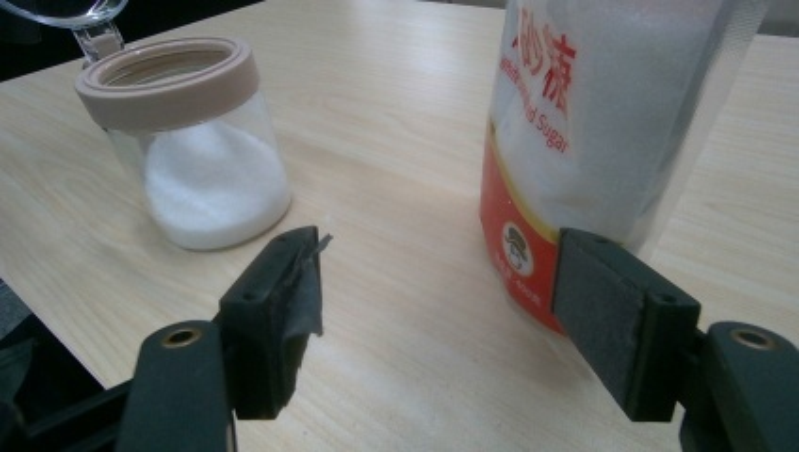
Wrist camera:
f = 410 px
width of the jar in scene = 7.2 centimeters
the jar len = 10.8 centimeters
